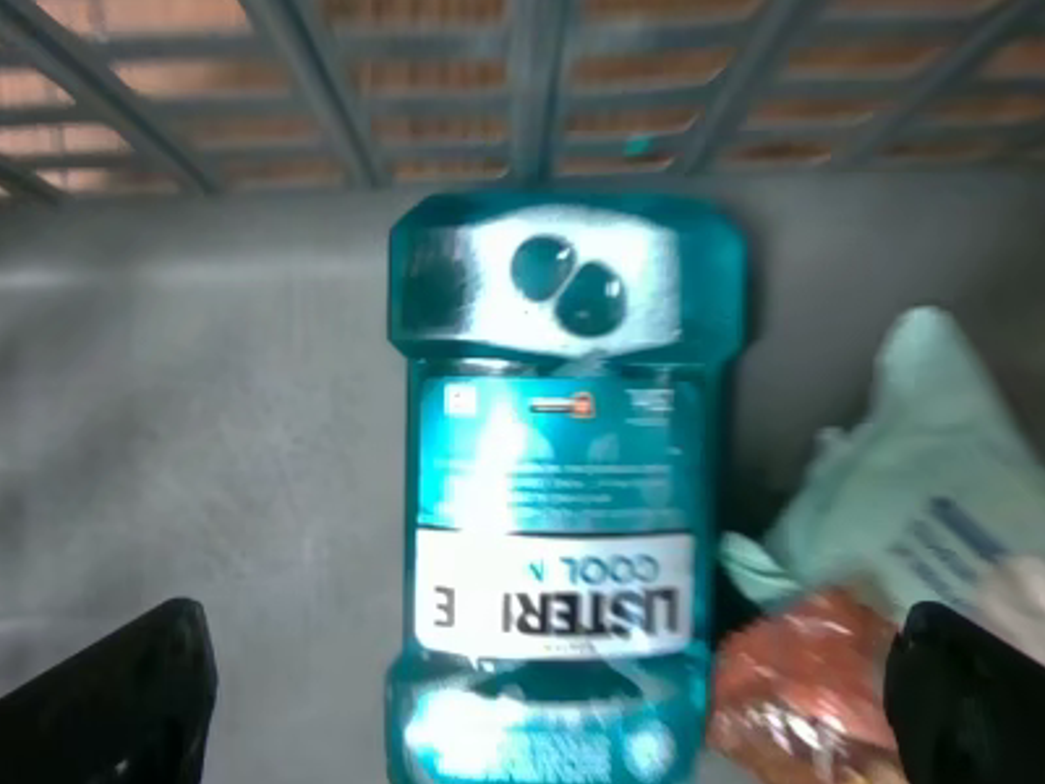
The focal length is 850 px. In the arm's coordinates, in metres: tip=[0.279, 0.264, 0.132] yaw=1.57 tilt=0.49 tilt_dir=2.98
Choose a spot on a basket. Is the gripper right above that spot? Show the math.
Basket: at (43, 406)
Spot straight below the gripper: (507, 528)
Gap right in the picture ≈ -0.111 m
Gap up in the picture ≈ 0.022 m
Picture right, in the arm's axes = (cos(yaw), sin(yaw)) = (cos(1.57), sin(1.57)) = (0.001, 1.000)
Picture up, in the arm's axes = (-sin(yaw), cos(yaw)) = (-1.000, 0.001)
Move = gap right * picture right + gap up * picture up = -0.111 * (0.001, 1.000) + 0.022 * (-1.000, 0.001) = (-0.022, -0.111) m
New position = tip + move = (0.279, 0.264) + (-0.022, -0.111) = (0.257, 0.153) m
Distance to move = sqrt((-0.022)^2 + (-0.111)^2) = 0.113 m
Lined up (within 0.02 m)? 0.113 >= 0.02, so no
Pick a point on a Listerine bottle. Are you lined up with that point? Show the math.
Listerine bottle: at (560, 482)
Spot straight below the gripper: (507, 528)
Gap right in the picture ≈ 0.011 m
Gap up in the picture ≈ 0.009 m
Picture right, in the arm's axes = (cos(yaw), sin(yaw)) = (cos(1.57), sin(1.57)) = (0.001, 1.000)
Picture up, in the arm's axes = (-sin(yaw), cos(yaw)) = (-1.000, 0.001)
Move = gap right * picture right + gap up * picture up = 0.011 * (0.001, 1.000) + 0.009 * (-1.000, 0.001) = (-0.009, 0.011) m
New position = tip + move = (0.279, 0.264) + (-0.009, 0.011) = (0.270, 0.275) m
Distance to move = sqrt((-0.009)^2 + 0.011^2) = 0.014 m
Lined up (within 0.02 m)? 0.014 < 0.02, so yes
